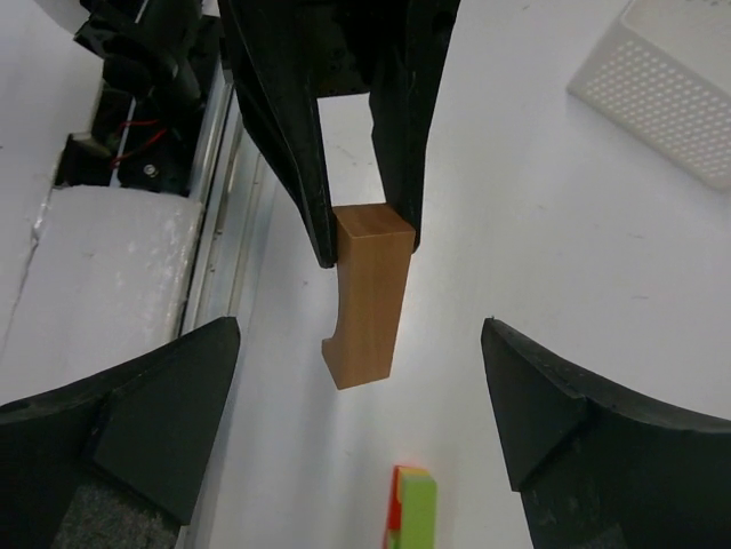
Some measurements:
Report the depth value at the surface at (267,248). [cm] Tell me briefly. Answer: The estimated depth of the surface at (267,248) from the camera is 43.5 cm.
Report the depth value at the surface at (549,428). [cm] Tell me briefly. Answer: The estimated depth of the surface at (549,428) from the camera is 9.1 cm.
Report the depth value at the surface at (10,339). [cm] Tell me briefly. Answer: The estimated depth of the surface at (10,339) from the camera is 40.0 cm.
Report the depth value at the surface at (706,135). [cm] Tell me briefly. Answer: The estimated depth of the surface at (706,135) from the camera is 43.1 cm.
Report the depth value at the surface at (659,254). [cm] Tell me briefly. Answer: The estimated depth of the surface at (659,254) from the camera is 45.9 cm.
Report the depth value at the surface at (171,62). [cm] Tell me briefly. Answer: The estimated depth of the surface at (171,62) from the camera is 34.8 cm.
